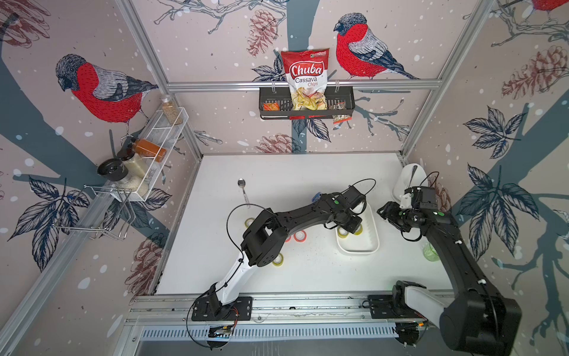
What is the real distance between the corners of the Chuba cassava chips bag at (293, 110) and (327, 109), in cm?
14.1
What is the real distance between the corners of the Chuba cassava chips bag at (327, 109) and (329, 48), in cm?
22.1
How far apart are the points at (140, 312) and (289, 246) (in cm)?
56.6
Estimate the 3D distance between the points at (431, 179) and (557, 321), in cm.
60.2
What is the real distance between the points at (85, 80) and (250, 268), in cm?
69.8
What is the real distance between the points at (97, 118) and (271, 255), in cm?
66.0
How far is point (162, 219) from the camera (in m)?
0.95
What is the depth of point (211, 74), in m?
0.92
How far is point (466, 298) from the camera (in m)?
0.39
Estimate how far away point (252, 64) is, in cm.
91.0
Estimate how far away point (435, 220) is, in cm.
55.5
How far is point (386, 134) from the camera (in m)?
1.21
